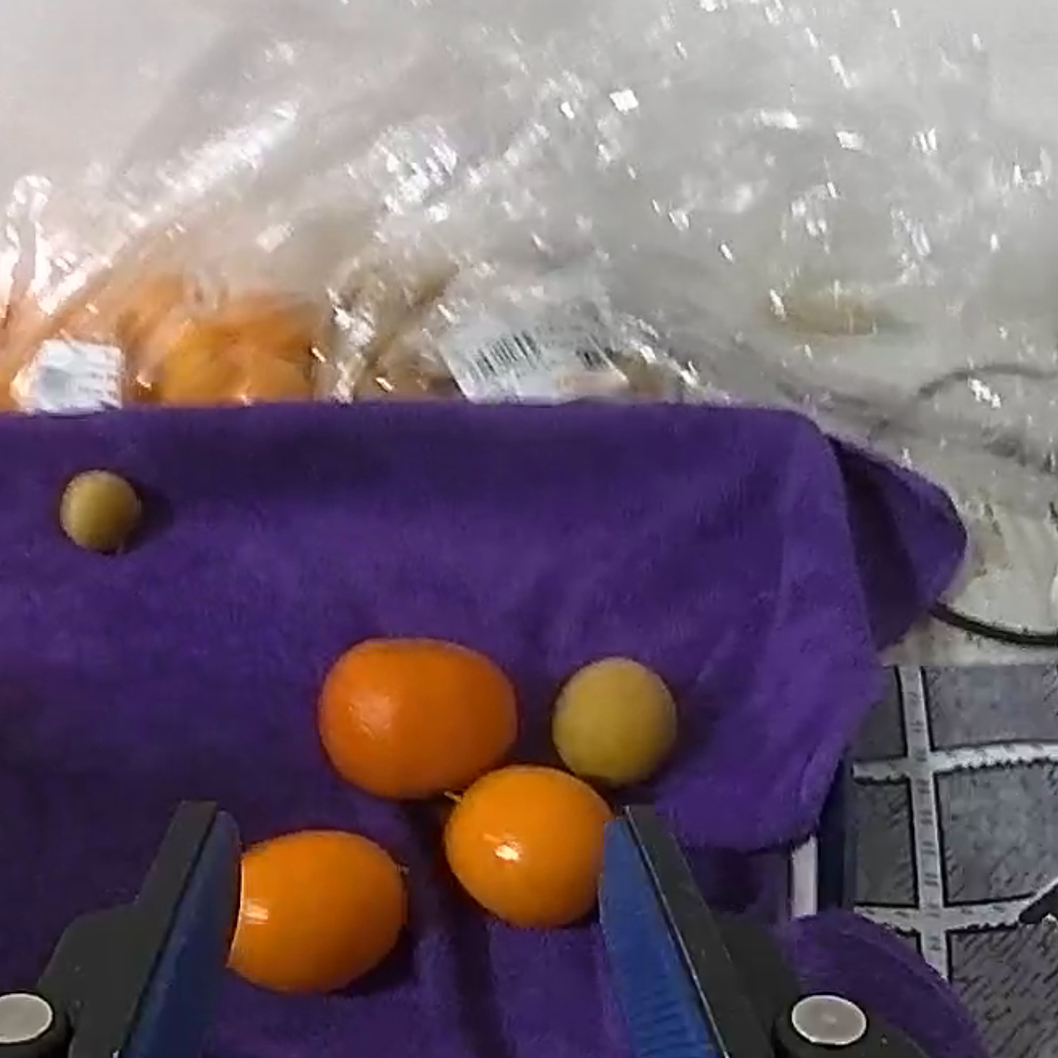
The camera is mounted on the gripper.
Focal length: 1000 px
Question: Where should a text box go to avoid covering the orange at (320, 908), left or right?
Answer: right

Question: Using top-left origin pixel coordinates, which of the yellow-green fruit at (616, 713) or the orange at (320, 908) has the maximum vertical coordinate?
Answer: the orange

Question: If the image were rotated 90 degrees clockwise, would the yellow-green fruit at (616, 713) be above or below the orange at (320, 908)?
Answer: below

